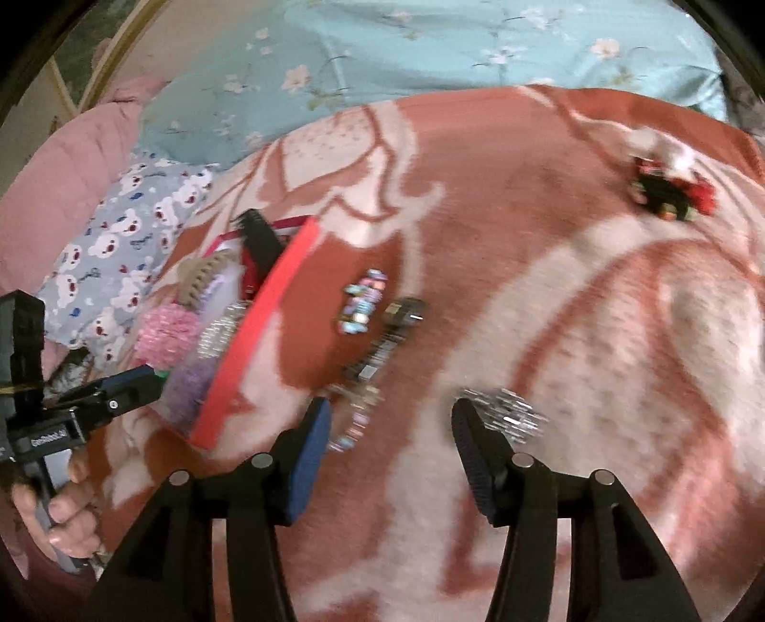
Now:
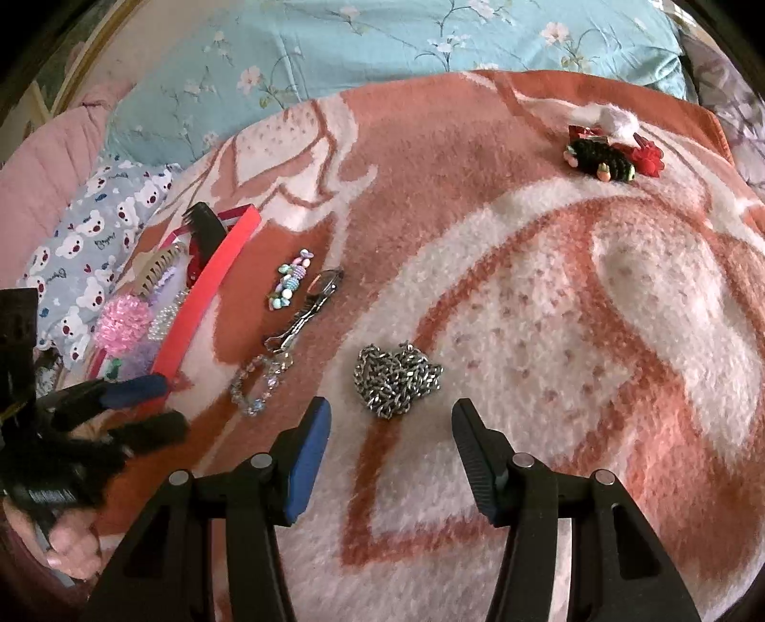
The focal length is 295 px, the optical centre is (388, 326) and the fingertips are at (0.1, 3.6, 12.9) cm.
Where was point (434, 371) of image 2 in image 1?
[537, 418]
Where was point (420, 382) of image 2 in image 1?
[523, 429]
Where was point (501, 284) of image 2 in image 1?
[585, 331]
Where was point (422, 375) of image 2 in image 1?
[523, 422]
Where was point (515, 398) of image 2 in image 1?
[600, 443]
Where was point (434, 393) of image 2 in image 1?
[536, 440]
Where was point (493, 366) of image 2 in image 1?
[582, 413]
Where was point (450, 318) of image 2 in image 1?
[540, 364]
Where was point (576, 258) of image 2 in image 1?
[647, 305]
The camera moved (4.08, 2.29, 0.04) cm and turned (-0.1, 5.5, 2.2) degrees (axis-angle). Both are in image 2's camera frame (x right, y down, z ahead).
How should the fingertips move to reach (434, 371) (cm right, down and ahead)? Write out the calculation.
Same point in image 1: (537, 418)
Lens distortion: too large to triangulate
Estimated depth ≈ 14.3 cm
Right of the camera = (x − centre x) × depth ÷ focal length = (434 − 388) × 14.3 ÷ 295 = 2.2 cm
Down from the camera = (y − centre y) × depth ÷ focal length = (371 − 326) × 14.3 ÷ 295 = 2.2 cm
Offset = (right, down, depth) − fingertips = (2.2, 2.2, 14.3) − (0.1, 3.6, 12.9) = (2.1, -1.4, 1.4) cm
If I closed now, would that point be between the fingertips? no
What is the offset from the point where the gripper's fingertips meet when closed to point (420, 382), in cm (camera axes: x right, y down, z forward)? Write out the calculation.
Same point in image 1: (523, 429)
Lens distortion: too large to triangulate
Estimated depth ≈ 14.0 cm
Right of the camera = (x − centre x) × depth ÷ focal length = (420 − 388) × 14.0 ÷ 295 = 1.5 cm
Down from the camera = (y − centre y) × depth ÷ focal length = (382 − 326) × 14.0 ÷ 295 = 2.7 cm
Offset = (right, down, depth) − fingertips = (1.5, 2.7, 14.0) − (0.1, 3.6, 12.9) = (1.4, -0.9, 1.1) cm
If I closed now, would that point be between the fingertips? maybe
